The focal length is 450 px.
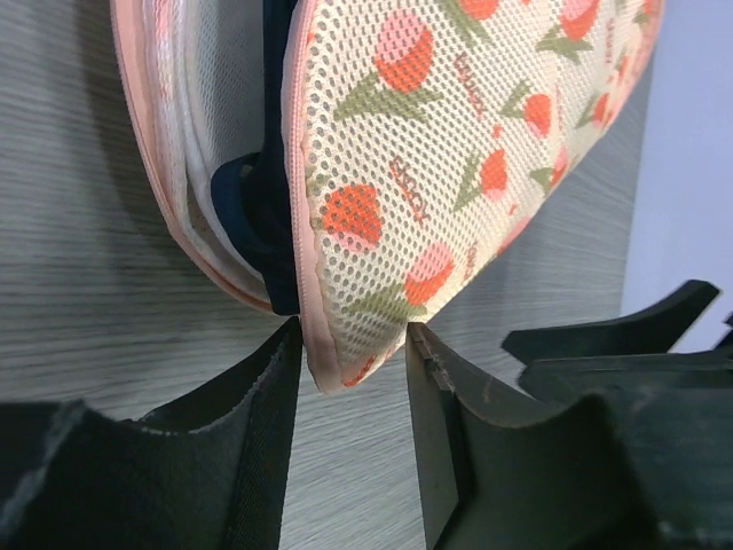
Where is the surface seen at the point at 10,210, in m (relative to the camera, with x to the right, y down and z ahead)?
(-0.090, -0.017, 0.112)

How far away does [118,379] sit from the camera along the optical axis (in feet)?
0.44

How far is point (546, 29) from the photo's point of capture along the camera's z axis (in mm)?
175

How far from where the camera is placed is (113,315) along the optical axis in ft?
0.43

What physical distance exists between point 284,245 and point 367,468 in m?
0.15

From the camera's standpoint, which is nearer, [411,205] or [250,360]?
[250,360]

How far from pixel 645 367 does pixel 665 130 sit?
1.903 ft

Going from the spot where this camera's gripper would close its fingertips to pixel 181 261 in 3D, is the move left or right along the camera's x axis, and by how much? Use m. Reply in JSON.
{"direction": "left", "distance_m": 0.057}

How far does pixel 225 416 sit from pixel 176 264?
0.09m

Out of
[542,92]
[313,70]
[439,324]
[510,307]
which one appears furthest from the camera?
[510,307]

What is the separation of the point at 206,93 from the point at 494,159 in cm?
9.9

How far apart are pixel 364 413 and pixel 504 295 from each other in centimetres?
15.1

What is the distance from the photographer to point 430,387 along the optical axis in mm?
99

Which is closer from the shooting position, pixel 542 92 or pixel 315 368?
pixel 315 368

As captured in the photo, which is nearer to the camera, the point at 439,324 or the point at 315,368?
the point at 315,368

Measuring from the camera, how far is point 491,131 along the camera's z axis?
6.26 inches

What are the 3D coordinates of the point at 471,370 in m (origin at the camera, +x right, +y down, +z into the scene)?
(0.023, 0.021, 0.101)

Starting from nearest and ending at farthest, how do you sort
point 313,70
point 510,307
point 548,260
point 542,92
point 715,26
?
point 313,70 < point 542,92 < point 510,307 < point 548,260 < point 715,26

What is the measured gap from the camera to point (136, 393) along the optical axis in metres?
0.14

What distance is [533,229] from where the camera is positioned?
0.35 metres

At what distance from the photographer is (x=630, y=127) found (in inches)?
20.19

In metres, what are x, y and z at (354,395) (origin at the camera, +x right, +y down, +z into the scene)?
(-0.006, 0.057, 0.215)

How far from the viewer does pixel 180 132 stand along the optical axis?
11.7cm

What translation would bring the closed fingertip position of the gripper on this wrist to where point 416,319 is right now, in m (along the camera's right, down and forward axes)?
(0.020, -0.004, 0.001)

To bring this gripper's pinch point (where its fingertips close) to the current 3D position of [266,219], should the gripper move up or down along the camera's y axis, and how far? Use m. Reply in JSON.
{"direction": "up", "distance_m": 0.035}

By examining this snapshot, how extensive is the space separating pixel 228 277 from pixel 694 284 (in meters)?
0.26

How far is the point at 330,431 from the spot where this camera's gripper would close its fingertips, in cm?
7.7
